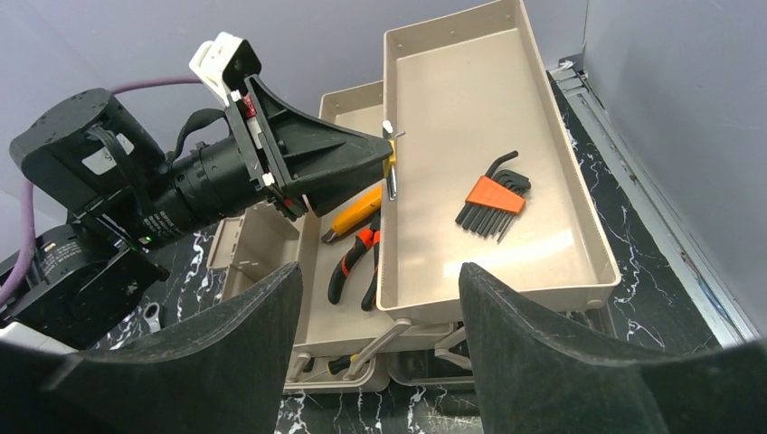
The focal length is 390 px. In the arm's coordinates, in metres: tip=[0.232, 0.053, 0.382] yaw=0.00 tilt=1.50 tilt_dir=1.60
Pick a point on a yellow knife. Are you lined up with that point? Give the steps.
Yellow knife: at (357, 212)
Spot straight below the gripper: (450, 379)
Offset right in the picture ≈ -0.094 m
Offset up in the picture ≈ 0.204 m
Picture right, in the arm's axes = (cos(yaw), sin(yaw)) = (cos(0.00), sin(0.00)) = (1.000, 0.000)
Picture up, in the arm's axes = (-sin(yaw), cos(yaw)) = (0.000, 1.000)
Move = offset right × picture right + offset up × picture up = -0.094 × (1.000, 0.000) + 0.204 × (0.000, 1.000) = (-0.094, 0.204) m
Target = tip + move = (0.232, 0.053) + (-0.094, 0.204) = (0.138, 0.257) m
Distance to move = √((-0.094)² + 0.204²) = 0.225 m
Lined up (within 0.02 m)? 0.225 ≥ 0.02, so no
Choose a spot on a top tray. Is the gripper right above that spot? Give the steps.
Top tray: at (451, 109)
Spot straight below the gripper: (450, 379)
Offset right in the picture ≈ 0.034 m
Offset up in the picture ≈ 0.289 m
Picture right, in the arm's axes = (cos(yaw), sin(yaw)) = (cos(0.00), sin(0.00)) = (1.000, 0.000)
Picture up, in the arm's axes = (-sin(yaw), cos(yaw)) = (0.000, 1.000)
Move = offset right × picture right + offset up × picture up = 0.034 × (1.000, 0.000) + 0.289 × (0.000, 1.000) = (0.034, 0.289) m
Target = tip + move = (0.232, 0.053) + (0.034, 0.289) = (0.266, 0.342) m
Distance to move = √(0.034² + 0.289²) = 0.291 m
Lined up (within 0.02 m)? 0.291 ≥ 0.02, so no
